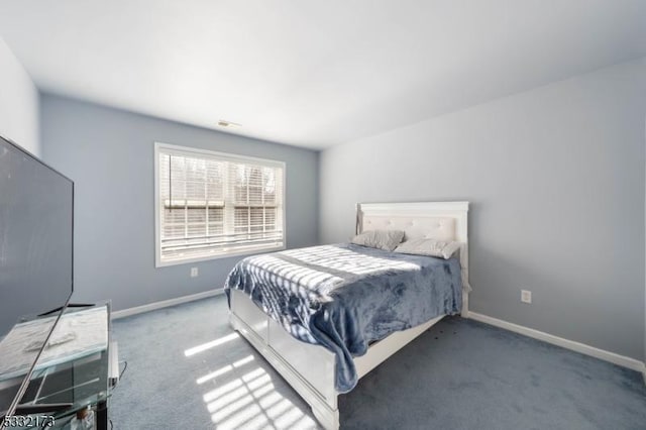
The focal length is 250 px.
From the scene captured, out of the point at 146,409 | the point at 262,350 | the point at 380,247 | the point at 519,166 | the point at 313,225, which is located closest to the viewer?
the point at 146,409

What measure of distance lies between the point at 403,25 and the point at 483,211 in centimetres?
200

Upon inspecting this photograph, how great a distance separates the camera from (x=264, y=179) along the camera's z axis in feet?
13.4

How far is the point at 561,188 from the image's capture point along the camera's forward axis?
2.21 meters

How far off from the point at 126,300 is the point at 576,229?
4533mm

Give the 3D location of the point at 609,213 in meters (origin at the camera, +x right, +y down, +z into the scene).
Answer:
(2.30, -0.01, 2.01)

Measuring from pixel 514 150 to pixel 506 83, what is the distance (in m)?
0.64

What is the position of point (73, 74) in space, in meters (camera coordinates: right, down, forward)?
(-2.08, -1.17, 2.08)

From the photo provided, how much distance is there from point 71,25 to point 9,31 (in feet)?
1.42

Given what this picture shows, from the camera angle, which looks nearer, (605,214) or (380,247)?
(605,214)

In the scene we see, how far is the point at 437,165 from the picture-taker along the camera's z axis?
3027 millimetres

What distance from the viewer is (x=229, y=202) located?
3701 millimetres

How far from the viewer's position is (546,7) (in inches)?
56.0

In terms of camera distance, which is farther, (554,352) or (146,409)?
(554,352)

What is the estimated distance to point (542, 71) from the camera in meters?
2.06

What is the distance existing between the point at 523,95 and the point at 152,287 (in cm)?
450

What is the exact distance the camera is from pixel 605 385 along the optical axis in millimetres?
1719

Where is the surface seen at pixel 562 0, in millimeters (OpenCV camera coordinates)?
(1316, -1178, 1373)

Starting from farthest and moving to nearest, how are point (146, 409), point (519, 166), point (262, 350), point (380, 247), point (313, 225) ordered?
point (313, 225) > point (380, 247) > point (519, 166) > point (262, 350) > point (146, 409)

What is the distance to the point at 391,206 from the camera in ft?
11.3

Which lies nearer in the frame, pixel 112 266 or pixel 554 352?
pixel 554 352

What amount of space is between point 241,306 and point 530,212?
2876 mm

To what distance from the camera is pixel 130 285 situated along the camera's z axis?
2863mm
